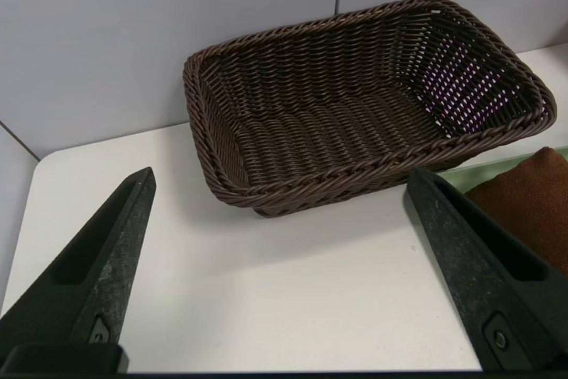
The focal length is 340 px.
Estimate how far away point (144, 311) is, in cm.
31.7
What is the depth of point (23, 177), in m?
0.423
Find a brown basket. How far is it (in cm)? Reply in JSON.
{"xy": [355, 105], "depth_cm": 41.5}
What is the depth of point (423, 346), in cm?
27.3
